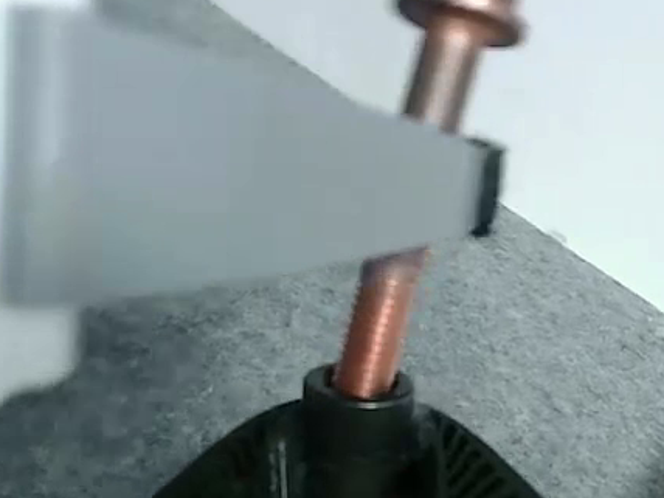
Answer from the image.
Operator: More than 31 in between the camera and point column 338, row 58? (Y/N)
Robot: N
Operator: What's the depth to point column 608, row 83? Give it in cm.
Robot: 44.8 cm
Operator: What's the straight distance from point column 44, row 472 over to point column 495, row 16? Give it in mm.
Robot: 202 mm
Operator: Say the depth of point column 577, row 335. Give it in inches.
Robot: 15.6 in
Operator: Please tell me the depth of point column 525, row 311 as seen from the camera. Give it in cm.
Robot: 40.3 cm
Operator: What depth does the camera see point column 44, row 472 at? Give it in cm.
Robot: 23.2 cm
